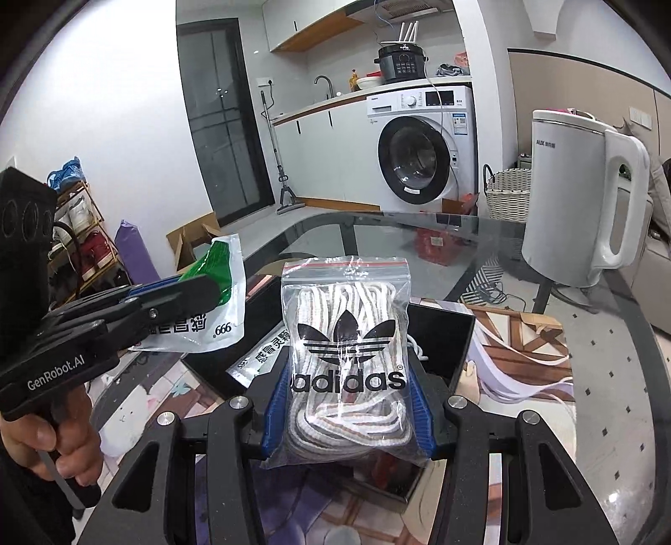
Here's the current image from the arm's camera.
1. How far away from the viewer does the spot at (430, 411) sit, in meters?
0.076 meters
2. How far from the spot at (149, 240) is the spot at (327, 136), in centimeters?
140.7 centimeters
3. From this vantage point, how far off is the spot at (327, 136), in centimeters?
165.8 centimeters
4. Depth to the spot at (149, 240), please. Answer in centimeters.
112.9 centimeters
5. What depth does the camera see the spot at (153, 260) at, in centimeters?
118.2 centimeters
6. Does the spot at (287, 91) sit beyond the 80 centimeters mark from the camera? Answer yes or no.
Yes
